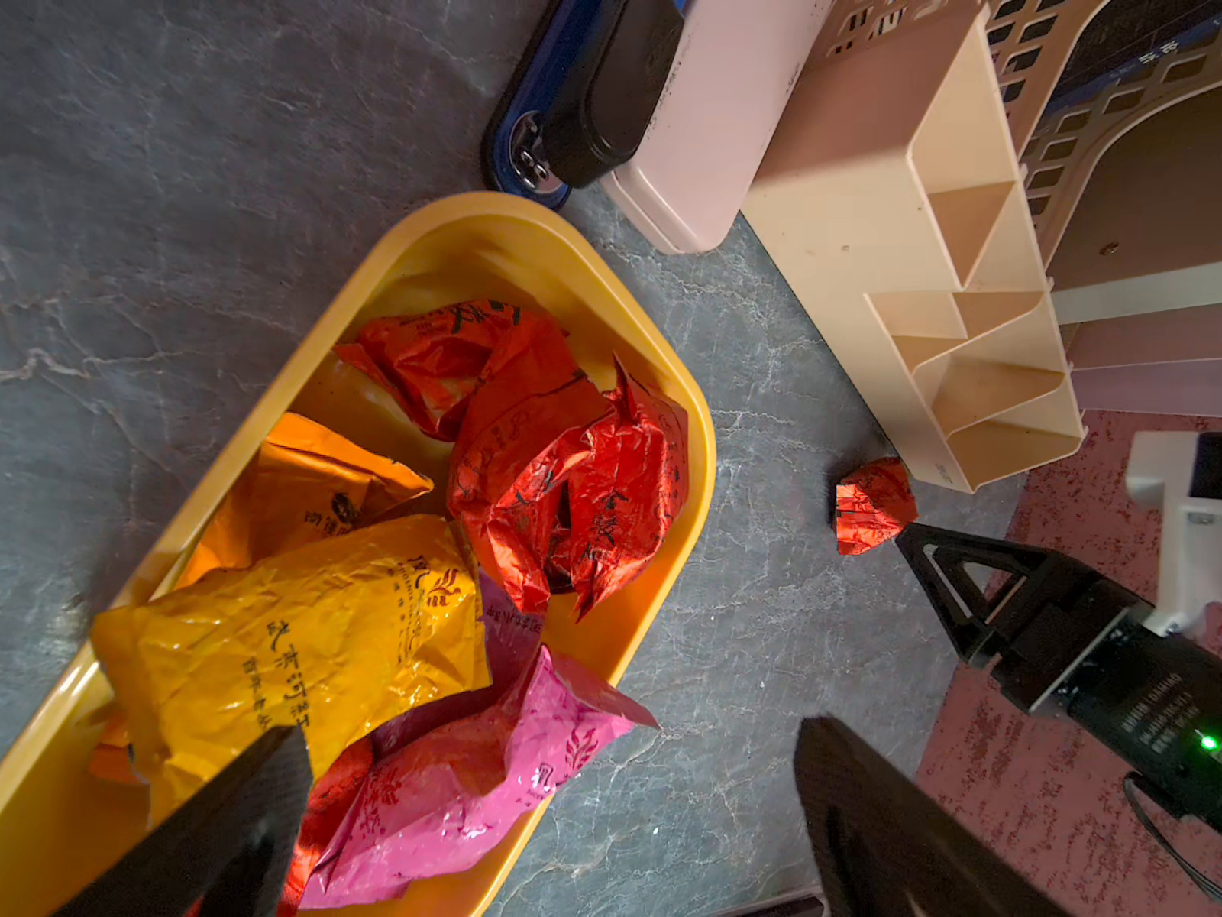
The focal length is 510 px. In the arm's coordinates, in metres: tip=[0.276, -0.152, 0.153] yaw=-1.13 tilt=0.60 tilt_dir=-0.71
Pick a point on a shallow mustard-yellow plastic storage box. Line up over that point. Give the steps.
Shallow mustard-yellow plastic storage box: pixel (52, 823)
Going straight down, the gripper lands at: (423, 580)
Error right in the picture ≈ -0.104 m
Error up in the picture ≈ -0.066 m
Picture right, in the arm's axes = (cos(yaw), sin(yaw)) = (cos(-1.13), sin(-1.13)) = (0.427, -0.904)
Picture up, in the arm's axes = (-sin(yaw), cos(yaw)) = (0.904, 0.427)
Move = error right · picture right + error up · picture up = -0.104 · (0.427, -0.904) + (-0.066) · (0.904, 0.427) = (-0.104, 0.066) m
Goal = tip + move = (0.276, -0.152) + (-0.104, 0.066) = (0.172, -0.086) m
Distance to move = √((-0.104)² + 0.066²) = 0.123 m
Lined up before the move (within 0.02 m)? 0.123 ≥ 0.02, so no
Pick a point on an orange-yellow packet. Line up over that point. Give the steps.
Orange-yellow packet: pixel (327, 638)
Going straight down, the gripper lands at: (423, 580)
Error right in the picture ≈ -0.029 m
Error up in the picture ≈ -0.005 m
Picture right, in the arm's axes = (cos(yaw), sin(yaw)) = (cos(-1.13), sin(-1.13)) = (0.427, -0.904)
Picture up, in the arm's axes = (-sin(yaw), cos(yaw)) = (0.904, 0.427)
Move = error right · picture right + error up · picture up = -0.029 · (0.427, -0.904) + (-0.005) · (0.904, 0.427) = (-0.017, 0.024) m
Goal = tip + move = (0.276, -0.152) + (-0.017, 0.024) = (0.259, -0.128) m
Distance to move = √((-0.017)² + 0.024²) = 0.029 m
Lined up before the move (within 0.02 m)? 0.029 ≥ 0.02, so no
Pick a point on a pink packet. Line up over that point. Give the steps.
Pink packet: pixel (444, 797)
Going straight down, the gripper lands at: (423, 580)
Error right in the picture ≈ -0.001 m
Error up in the picture ≈ -0.064 m
Picture right, in the arm's axes = (cos(yaw), sin(yaw)) = (cos(-1.13), sin(-1.13)) = (0.427, -0.904)
Picture up, in the arm's axes = (-sin(yaw), cos(yaw)) = (0.904, 0.427)
Move = error right · picture right + error up · picture up = -0.001 · (0.427, -0.904) + (-0.064) · (0.904, 0.427) = (-0.058, -0.026) m
Goal = tip + move = (0.276, -0.152) + (-0.058, -0.026) = (0.218, -0.178) m
Distance to move = √((-0.058)² + (-0.026)²) = 0.064 m
Lined up before the move (within 0.02 m)? 0.064 ≥ 0.02, so no
